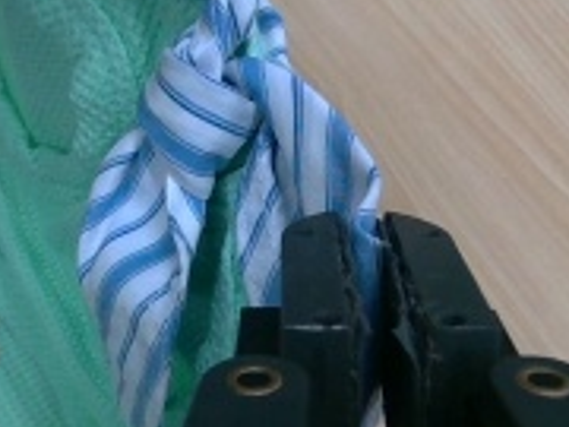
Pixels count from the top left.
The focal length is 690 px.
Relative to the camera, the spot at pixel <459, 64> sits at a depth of 12.2 inches.
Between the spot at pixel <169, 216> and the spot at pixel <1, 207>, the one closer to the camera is the spot at pixel <169, 216>.
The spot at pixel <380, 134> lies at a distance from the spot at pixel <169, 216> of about 7.5 inches.
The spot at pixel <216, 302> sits 4.1 inches from the camera.
